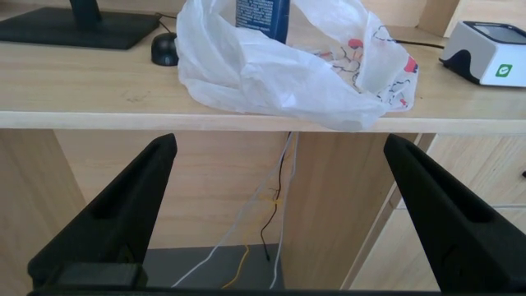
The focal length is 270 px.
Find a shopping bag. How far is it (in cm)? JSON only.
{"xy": [287, 67], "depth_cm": 18.0}
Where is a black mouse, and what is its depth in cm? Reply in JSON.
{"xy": [164, 50], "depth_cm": 37.6}
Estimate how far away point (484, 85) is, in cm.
39.2
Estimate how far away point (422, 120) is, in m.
0.293
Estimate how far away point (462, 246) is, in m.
0.078
